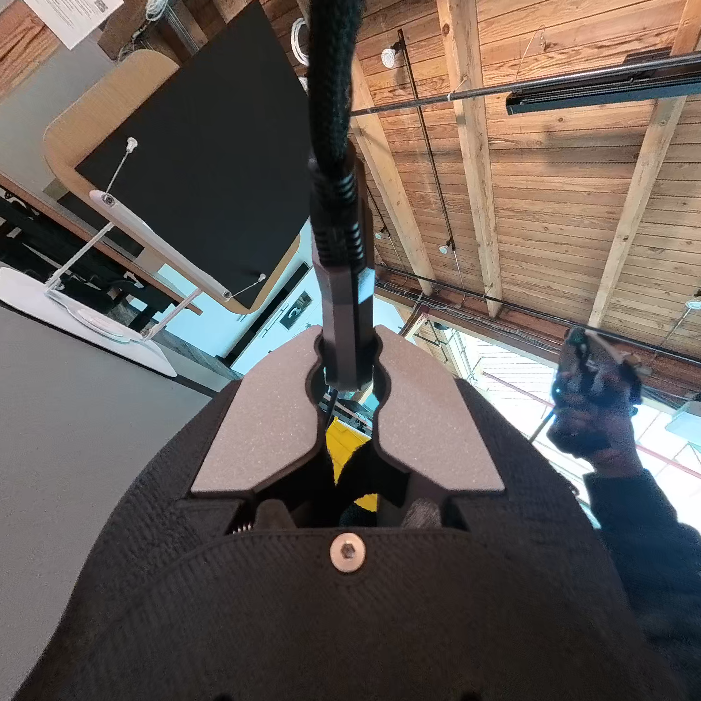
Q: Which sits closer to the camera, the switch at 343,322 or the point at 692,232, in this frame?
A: The switch at 343,322.
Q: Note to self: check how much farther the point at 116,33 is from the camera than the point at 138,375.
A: 11.9 ft.
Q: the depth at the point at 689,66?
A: 4.3 ft.
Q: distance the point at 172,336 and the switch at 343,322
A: 16.6 ft.
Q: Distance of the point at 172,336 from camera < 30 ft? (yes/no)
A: Yes.
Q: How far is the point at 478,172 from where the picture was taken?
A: 9.0 ft.
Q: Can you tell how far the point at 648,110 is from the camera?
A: 6.2 ft.
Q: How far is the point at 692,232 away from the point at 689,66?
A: 5.0 ft.
